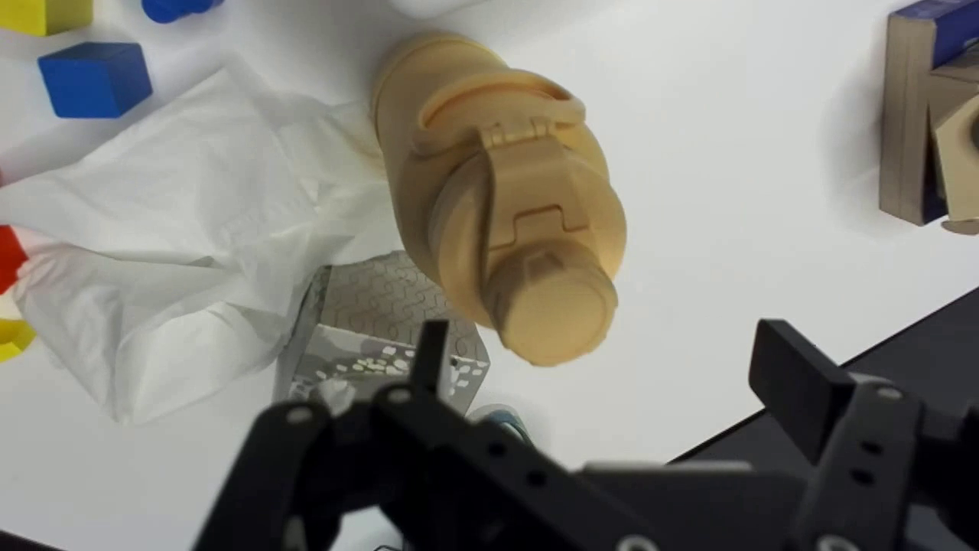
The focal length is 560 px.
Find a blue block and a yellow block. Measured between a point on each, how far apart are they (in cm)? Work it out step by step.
Blue block: at (96, 77), depth ≈ 28.7 cm
Yellow block: at (35, 24), depth ≈ 27.2 cm
Difference across the image ≈ 2.8 cm
Depth difference = 28.7 - 27.2 = 1.5 cm
Straight-line distance = √(difference across the image² + depth difference²) = √(2.8² + 1.5²) = 3.2 cm
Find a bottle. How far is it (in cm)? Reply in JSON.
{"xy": [508, 207], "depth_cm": 20.9}
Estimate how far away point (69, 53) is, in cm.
29.6
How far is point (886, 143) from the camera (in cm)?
49.8
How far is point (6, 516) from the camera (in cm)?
48.0
